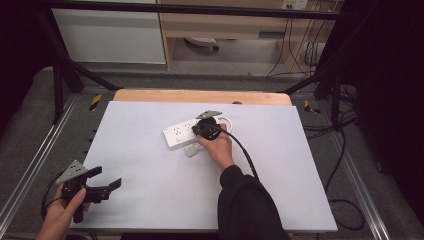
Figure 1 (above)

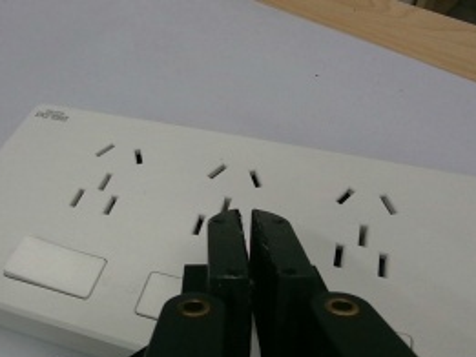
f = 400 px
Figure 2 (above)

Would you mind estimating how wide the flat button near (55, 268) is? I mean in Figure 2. Roughly 1.4 centimeters.
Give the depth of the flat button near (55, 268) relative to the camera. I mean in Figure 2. Roughly 12.0 centimeters.
